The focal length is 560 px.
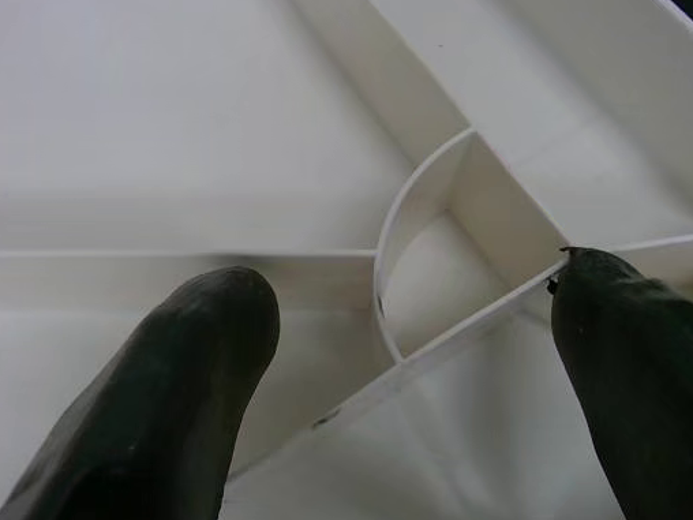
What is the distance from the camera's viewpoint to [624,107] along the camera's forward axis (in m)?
0.141

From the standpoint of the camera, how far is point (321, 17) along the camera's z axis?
158 millimetres

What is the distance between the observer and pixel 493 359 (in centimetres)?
11.3

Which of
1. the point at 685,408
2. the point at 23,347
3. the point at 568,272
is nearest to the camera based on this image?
the point at 685,408

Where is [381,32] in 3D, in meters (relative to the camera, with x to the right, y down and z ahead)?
(0.009, -0.059, 0.142)

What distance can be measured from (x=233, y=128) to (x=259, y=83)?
0.016 meters

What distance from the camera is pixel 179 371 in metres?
0.065

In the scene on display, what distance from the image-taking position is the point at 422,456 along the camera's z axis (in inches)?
4.33

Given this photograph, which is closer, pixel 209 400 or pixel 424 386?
pixel 209 400

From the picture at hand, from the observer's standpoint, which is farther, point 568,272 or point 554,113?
point 554,113

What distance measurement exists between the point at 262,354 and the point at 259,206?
0.175 ft

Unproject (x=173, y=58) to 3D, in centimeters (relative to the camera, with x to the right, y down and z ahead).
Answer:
(-5.0, -5.9, 16.1)

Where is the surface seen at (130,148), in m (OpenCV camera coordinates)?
(-0.058, -0.030, 0.148)

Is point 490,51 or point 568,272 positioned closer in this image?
point 568,272

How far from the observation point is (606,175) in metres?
0.138

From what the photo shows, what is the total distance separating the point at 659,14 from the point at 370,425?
0.116 meters

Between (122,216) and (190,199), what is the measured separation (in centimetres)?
1.7

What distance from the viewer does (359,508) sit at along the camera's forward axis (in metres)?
0.108

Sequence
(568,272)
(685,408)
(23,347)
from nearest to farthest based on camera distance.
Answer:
1. (685,408)
2. (568,272)
3. (23,347)

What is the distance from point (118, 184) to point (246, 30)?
6.0 cm

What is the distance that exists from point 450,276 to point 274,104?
0.229 feet

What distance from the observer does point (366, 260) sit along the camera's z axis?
0.112 m

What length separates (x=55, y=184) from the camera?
0.144 m
